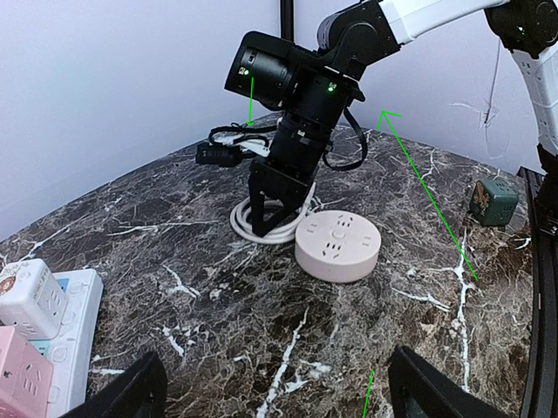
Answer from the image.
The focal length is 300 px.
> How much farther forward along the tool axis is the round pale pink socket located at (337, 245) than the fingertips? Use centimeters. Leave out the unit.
20.9
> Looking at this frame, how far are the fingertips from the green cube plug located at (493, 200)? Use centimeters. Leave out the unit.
42.1
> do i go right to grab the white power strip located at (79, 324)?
no
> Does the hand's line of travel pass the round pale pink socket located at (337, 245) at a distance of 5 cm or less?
no
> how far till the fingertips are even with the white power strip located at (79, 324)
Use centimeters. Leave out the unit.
10.4
